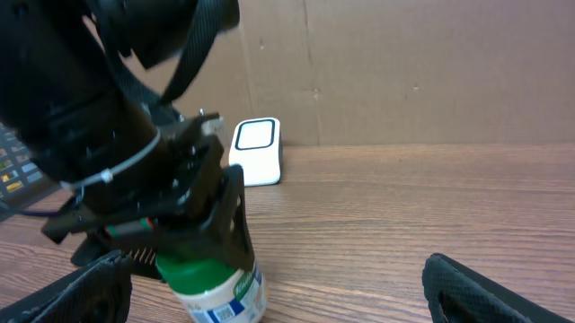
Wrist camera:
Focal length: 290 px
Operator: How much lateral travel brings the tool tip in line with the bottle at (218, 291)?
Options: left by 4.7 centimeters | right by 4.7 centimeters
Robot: left by 4.7 centimeters
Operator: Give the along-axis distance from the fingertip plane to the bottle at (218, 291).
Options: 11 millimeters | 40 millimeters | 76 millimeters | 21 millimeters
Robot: 76 millimeters
